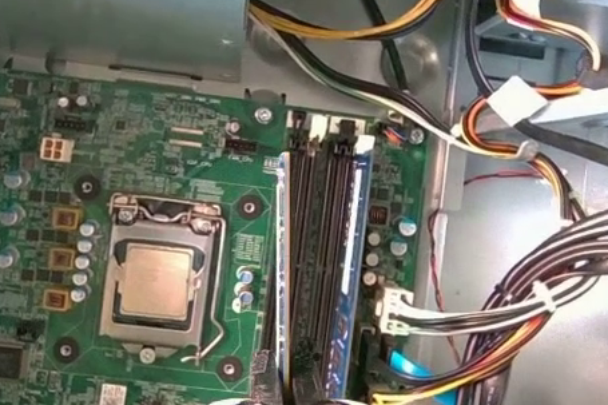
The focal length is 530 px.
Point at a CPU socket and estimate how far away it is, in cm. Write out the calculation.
Location: (167, 242)
Endpoints: (153, 347), (169, 199)
Apparent size = √((169 - 153)² + (347 - 199)²) = 149 px
True size ≈ 6.7 cm
Distance = focal length × true size / apparent size = 530 × 6.7 / 149 = 23.8 cm
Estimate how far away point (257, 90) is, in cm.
25.7
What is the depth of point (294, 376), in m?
0.128
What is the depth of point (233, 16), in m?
0.151
